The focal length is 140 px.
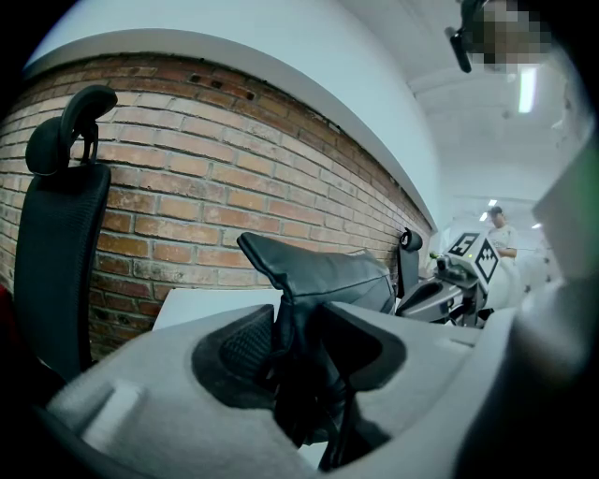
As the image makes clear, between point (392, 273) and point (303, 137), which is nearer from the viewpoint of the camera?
point (303, 137)

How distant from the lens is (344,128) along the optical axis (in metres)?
0.49

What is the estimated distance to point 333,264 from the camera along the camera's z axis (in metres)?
0.14

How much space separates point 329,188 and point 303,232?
217 mm

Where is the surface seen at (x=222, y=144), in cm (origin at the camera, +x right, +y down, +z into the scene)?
(-21.5, -26.2, 32.8)

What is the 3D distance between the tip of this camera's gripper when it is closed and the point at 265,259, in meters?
0.05

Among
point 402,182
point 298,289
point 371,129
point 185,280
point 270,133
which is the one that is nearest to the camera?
point 298,289

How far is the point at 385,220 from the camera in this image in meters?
0.85

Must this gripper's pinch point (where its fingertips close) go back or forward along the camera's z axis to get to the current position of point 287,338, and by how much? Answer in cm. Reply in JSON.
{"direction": "back", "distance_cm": 2.0}

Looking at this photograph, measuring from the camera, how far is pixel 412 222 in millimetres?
1209

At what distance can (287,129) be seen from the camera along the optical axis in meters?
0.42

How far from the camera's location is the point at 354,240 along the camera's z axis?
685 millimetres

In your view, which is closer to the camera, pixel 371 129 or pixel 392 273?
pixel 371 129

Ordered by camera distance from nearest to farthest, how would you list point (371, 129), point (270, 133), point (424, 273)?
point (270, 133), point (371, 129), point (424, 273)

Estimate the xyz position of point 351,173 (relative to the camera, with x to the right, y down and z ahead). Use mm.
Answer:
(251, -303, 615)

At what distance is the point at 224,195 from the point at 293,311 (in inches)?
14.66

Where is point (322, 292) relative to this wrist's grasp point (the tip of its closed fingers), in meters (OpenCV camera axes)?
(0.011, -0.009, -0.002)

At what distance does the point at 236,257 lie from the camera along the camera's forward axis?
397 millimetres

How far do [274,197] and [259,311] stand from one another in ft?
1.30

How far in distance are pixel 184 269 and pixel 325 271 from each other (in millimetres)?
395

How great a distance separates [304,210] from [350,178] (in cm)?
30.9

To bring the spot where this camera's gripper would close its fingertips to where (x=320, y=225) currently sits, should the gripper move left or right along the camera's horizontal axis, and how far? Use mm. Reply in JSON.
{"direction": "right", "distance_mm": 79}

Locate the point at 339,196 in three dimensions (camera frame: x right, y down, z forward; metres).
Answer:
(0.177, -0.175, 0.589)

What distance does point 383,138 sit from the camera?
0.50 metres

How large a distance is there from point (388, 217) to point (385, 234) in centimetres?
12.4

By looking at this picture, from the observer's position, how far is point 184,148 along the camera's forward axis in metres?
0.28

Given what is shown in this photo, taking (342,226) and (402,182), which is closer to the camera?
(342,226)
